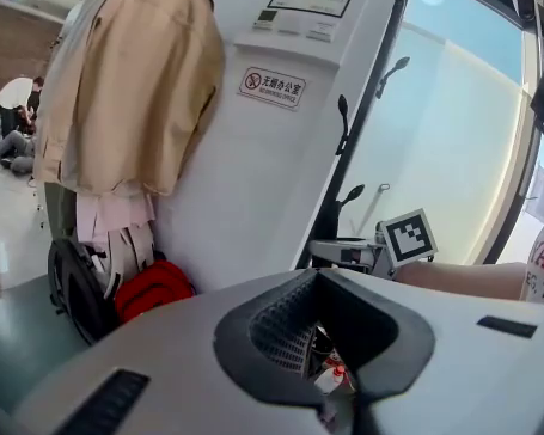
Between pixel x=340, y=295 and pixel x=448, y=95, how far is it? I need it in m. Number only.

1.104

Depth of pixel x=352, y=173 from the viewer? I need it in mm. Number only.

800

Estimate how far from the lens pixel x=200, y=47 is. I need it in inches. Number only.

17.9

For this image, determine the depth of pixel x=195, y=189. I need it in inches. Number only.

30.6

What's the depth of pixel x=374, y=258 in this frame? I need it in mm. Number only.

233

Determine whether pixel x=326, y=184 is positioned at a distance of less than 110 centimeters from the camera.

Yes

